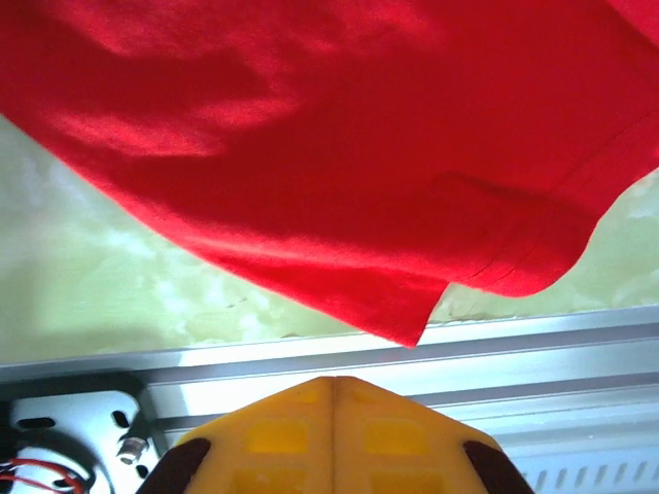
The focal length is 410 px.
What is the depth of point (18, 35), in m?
0.116
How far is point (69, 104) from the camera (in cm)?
12.4
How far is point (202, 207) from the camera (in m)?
0.139
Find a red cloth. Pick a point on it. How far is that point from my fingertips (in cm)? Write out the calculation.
Where the fingertips would meet: at (334, 373), depth: about 9.5 cm
Red cloth: at (357, 154), depth: about 13.6 cm
Forward = object depth - fingertip depth = 13.6 - 9.5 = 4.1 cm
Right of the fingertips: about 0.8 cm
Down from the fingertips: about -6.1 cm
Total distance = sqrt(forward^2 + right^2 + down^2) = sqrt(4.1^2 + 0.8^2 + (-6.1)^2) = 7.4 cm
